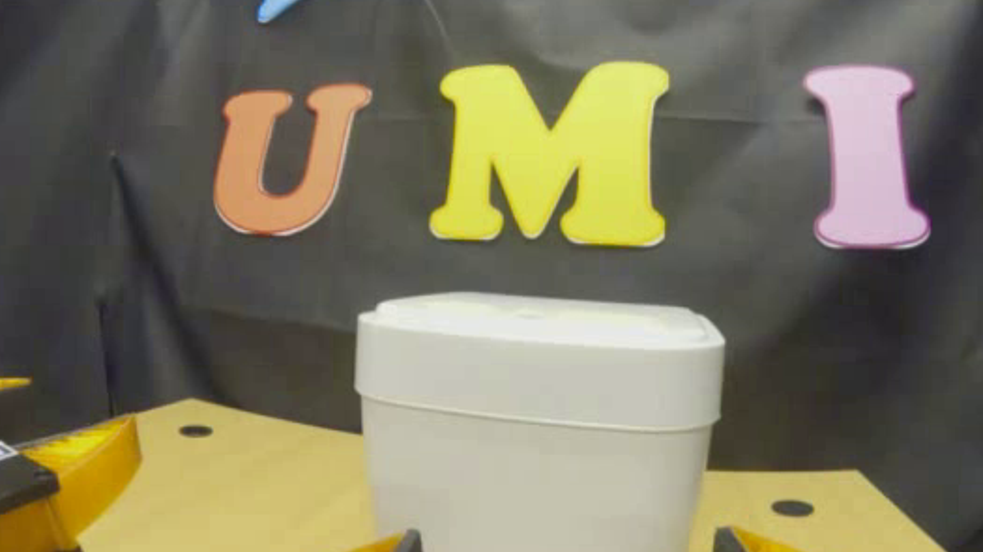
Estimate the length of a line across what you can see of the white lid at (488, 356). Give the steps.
Physical size ≈ 19.7 cm
Edges: (358, 347), (722, 373)
Size in pixels = √((722 - 358)² + (373 - 347)²) = 365 px
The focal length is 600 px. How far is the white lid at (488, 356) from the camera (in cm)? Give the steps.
Distance = focal length × physical size / size in pixels = 600 × 19.7 / 365 = 32.4 cm
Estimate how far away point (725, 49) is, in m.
0.827
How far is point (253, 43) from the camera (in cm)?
97.6
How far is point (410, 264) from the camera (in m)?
0.906
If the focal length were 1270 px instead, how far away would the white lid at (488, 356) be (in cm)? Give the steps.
Distance = focal length × physical size / size in pixels = 1270 × 19.7 / 365 = 68.5 cm
